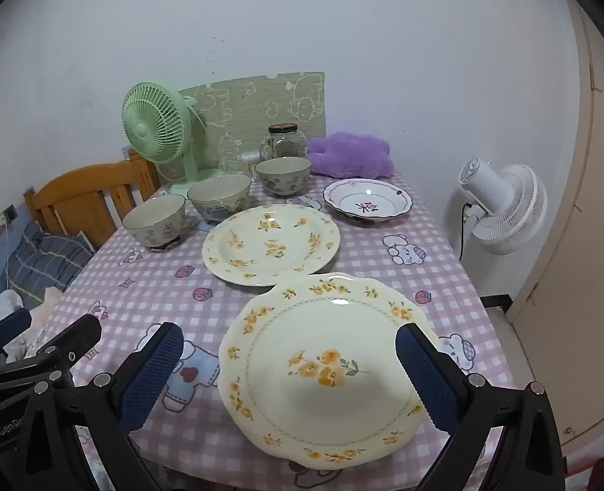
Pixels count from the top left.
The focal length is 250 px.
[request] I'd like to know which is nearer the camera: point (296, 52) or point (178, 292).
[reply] point (178, 292)
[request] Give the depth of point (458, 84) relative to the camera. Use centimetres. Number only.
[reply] 53.5
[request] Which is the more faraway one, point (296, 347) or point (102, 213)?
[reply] point (102, 213)
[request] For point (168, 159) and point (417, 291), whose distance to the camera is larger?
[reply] point (168, 159)
